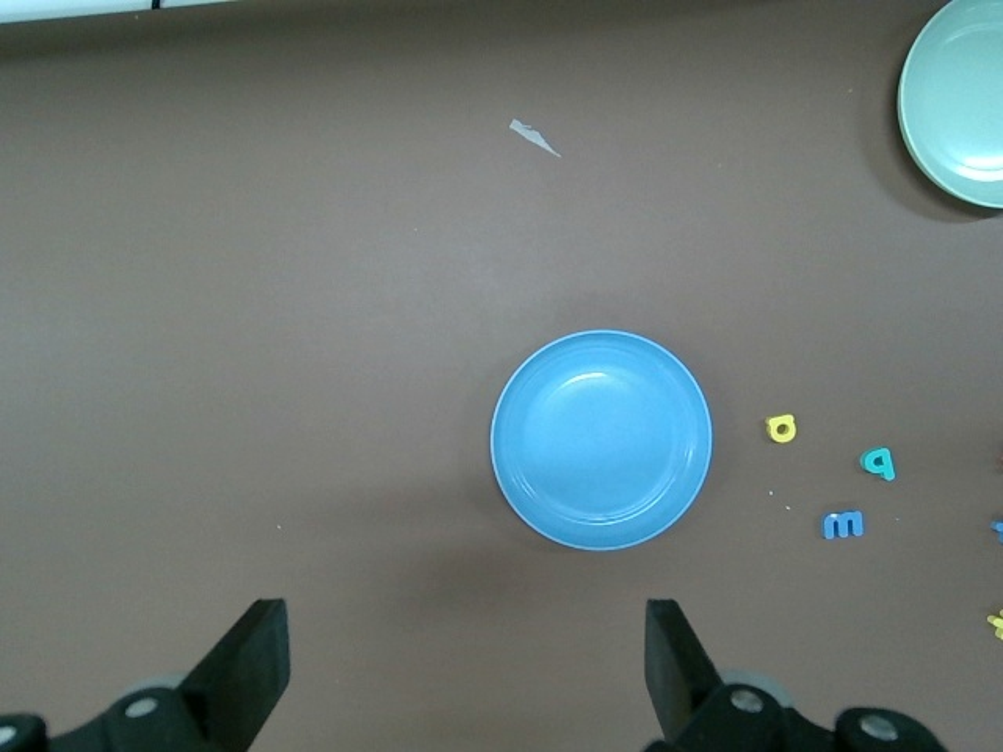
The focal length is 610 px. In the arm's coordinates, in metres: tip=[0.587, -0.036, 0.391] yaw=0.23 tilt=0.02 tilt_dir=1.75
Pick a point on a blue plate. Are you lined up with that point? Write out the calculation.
Blue plate: pixel (599, 441)
Where the gripper would land: (495, 424)
Error right in the image ≈ 0.094 m
Error up in the image ≈ -0.020 m
Image right, in the arm's axes = (cos(yaw), sin(yaw)) = (cos(0.23), sin(0.23)) = (0.974, 0.228)
Image up, in the arm's axes = (-sin(yaw), cos(yaw)) = (-0.228, 0.974)
Move = error right × image right + error up × image up = 0.094 × (0.974, 0.228) + (-0.020) × (-0.228, 0.974) = (0.096, 0.002) m
Target = tip + move = (0.587, -0.036) + (0.096, 0.002) = (0.683, -0.034) m
Distance to move = √(0.096² + 0.002²) = 0.096 m
Lined up (within 0.02 m)? 0.096 ≥ 0.02, so no
